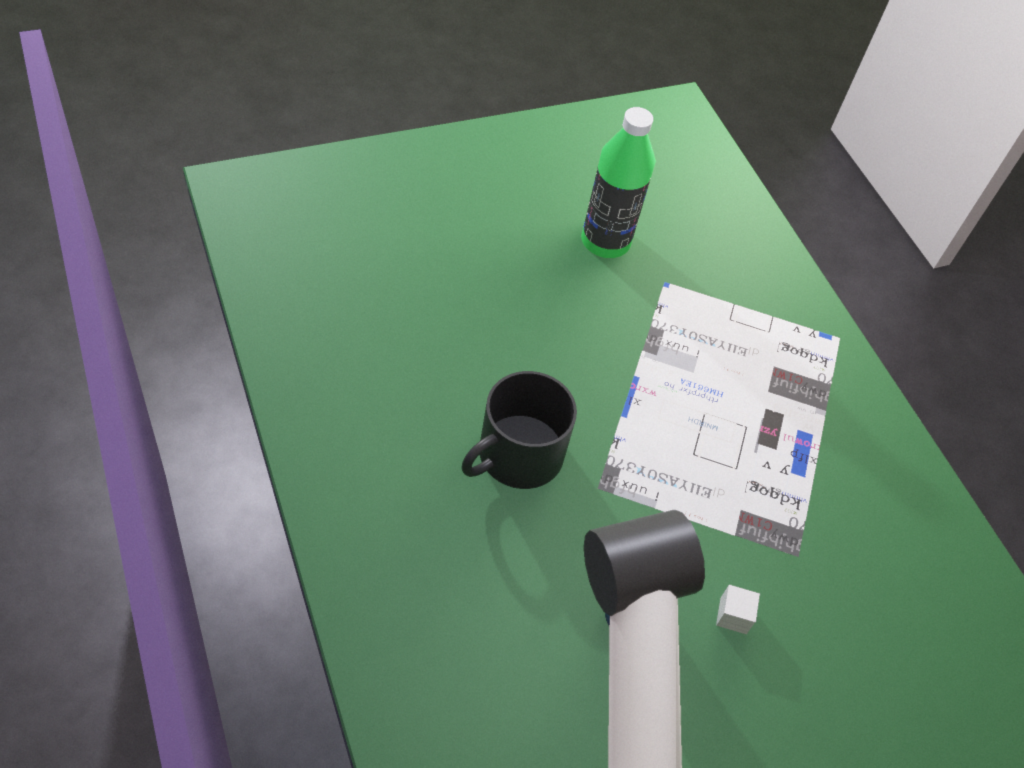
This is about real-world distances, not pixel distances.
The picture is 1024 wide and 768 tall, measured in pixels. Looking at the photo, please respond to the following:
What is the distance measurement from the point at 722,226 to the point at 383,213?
41.2 cm

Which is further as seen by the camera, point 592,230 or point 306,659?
point 306,659

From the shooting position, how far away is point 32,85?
1067 mm

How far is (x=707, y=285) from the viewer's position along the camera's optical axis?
129.3 cm

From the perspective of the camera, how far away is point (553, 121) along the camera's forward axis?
142.7 cm

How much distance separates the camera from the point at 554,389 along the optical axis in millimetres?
1099

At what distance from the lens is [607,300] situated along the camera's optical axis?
4.142ft

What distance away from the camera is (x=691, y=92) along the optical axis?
149.2 cm

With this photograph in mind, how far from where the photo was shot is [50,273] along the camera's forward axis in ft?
6.71

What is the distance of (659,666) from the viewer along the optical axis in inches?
25.47

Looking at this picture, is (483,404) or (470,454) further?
(483,404)

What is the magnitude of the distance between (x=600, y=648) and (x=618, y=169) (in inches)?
19.96

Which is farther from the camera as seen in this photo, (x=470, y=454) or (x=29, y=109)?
(x=29, y=109)

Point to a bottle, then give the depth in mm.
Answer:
[620, 187], 1207 mm

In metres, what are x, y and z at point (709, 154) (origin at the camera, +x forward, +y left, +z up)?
(1.424, -0.255, 0.296)

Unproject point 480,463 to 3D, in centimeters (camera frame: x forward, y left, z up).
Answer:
(109.3, 3.1, -7.9)

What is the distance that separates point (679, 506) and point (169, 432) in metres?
1.07

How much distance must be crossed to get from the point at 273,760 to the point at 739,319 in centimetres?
92.1

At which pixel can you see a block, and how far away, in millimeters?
[737, 609], 1025 millimeters
